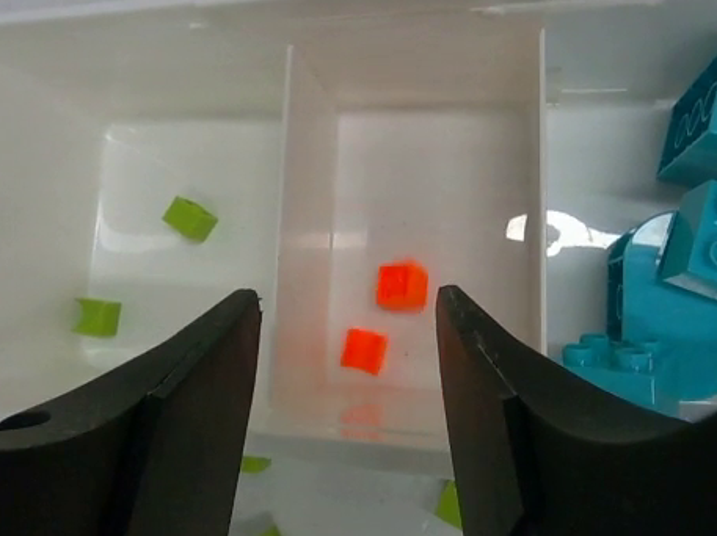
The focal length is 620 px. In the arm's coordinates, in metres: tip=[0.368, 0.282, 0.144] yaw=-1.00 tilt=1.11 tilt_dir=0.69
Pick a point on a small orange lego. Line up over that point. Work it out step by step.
Small orange lego: pixel (402, 287)
Going straight down, the gripper lands at: (423, 326)
Error right in the picture ≈ -0.009 m
Error up in the picture ≈ 0.016 m
Picture right, in the arm's axes = (cos(yaw), sin(yaw)) = (cos(-1.00), sin(-1.00)) = (0.540, -0.841)
Picture up, in the arm's axes = (-sin(yaw), cos(yaw)) = (0.841, 0.540)
Move = error right · picture right + error up · picture up = -0.009 · (0.540, -0.841) + 0.016 · (0.841, 0.540) = (0.009, 0.016) m
Target = tip + move = (0.368, 0.282) + (0.009, 0.016) = (0.377, 0.298) m
Length of the move = √(0.009² + 0.016²) = 0.018 m
Already lined up (within 0.02 m)? 0.018 < 0.02, so yes
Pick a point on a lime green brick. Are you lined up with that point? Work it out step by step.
Lime green brick: pixel (182, 215)
Going straight down, the gripper lands at: (423, 326)
Error right in the picture ≈ -0.103 m
Error up in the picture ≈ 0.050 m
Picture right, in the arm's axes = (cos(yaw), sin(yaw)) = (cos(-1.00), sin(-1.00)) = (0.540, -0.841)
Picture up, in the arm's axes = (-sin(yaw), cos(yaw)) = (0.841, 0.540)
Move = error right · picture right + error up · picture up = -0.103 · (0.540, -0.841) + 0.050 · (0.841, 0.540) = (-0.014, 0.114) m
Target = tip + move = (0.368, 0.282) + (-0.014, 0.114) = (0.354, 0.396) m
Length of the move = √((-0.014)² + 0.114²) = 0.115 m
Lined up (within 0.02 m)? 0.115 ≥ 0.02, so no
